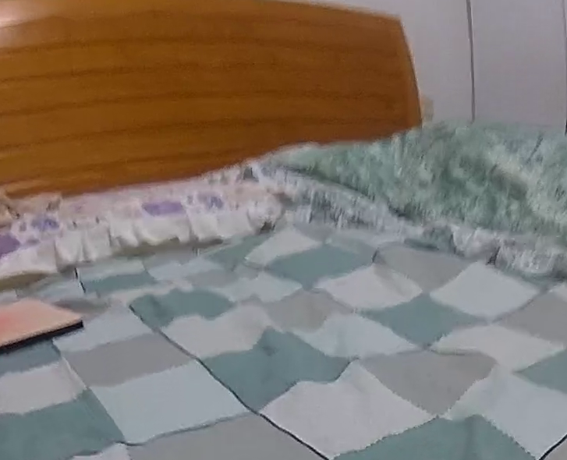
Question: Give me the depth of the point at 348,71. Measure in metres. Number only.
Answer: 1.795

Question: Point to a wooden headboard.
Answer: 108,90

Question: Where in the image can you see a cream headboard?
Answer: not in frame

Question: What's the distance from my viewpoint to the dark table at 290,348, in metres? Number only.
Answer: not in frame

